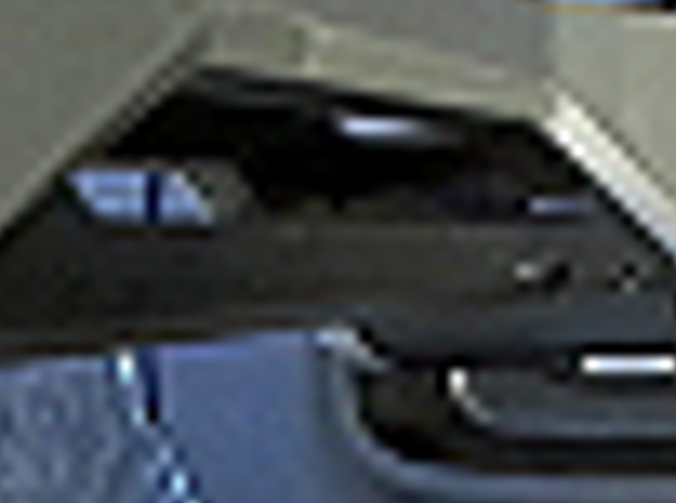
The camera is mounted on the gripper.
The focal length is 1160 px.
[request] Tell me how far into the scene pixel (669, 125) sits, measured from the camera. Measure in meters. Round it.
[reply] ~0.31m.
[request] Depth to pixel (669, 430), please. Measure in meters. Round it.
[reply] ~0.46m.
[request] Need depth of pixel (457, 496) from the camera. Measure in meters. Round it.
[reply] ~0.45m.
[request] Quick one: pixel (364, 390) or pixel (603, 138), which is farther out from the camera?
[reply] Pixel (364, 390).
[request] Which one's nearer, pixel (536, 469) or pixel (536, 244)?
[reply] Pixel (536, 244).
